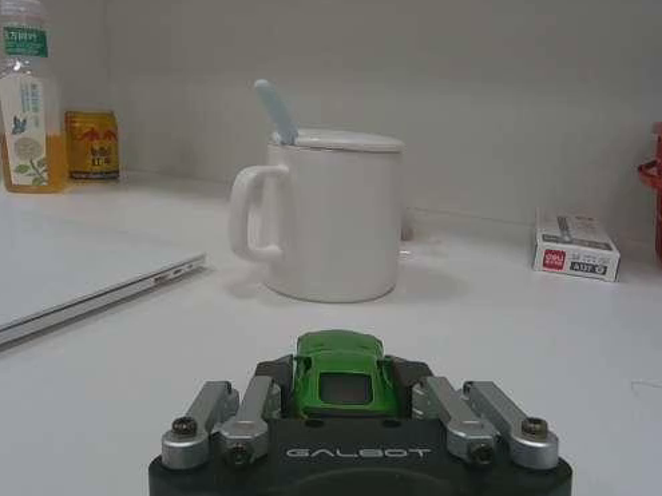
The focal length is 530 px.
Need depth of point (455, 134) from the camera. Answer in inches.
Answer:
The depth is 23.2 inches.
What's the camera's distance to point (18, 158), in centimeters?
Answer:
I'd say 55.9 centimeters.
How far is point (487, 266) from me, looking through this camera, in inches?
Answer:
Estimated at 16.3 inches.
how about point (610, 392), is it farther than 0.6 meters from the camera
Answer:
no
